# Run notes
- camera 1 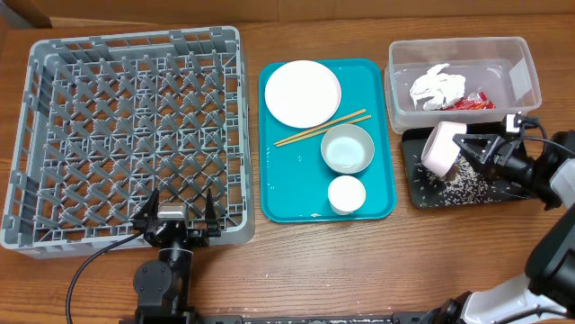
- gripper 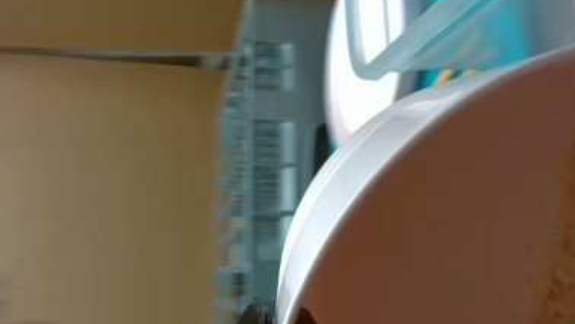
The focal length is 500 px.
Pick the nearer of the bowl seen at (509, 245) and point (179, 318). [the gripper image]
bowl seen at (509, 245)
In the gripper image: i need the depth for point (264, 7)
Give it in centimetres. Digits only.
56.9
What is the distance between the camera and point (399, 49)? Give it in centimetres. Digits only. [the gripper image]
16.7
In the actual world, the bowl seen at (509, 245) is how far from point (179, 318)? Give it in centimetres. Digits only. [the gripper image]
106.9
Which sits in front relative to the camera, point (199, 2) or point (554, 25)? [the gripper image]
point (554, 25)
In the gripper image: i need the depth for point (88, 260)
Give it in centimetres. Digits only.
109.1
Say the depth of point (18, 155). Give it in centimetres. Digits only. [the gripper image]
110.0
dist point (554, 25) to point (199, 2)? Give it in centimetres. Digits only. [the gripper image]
68.2
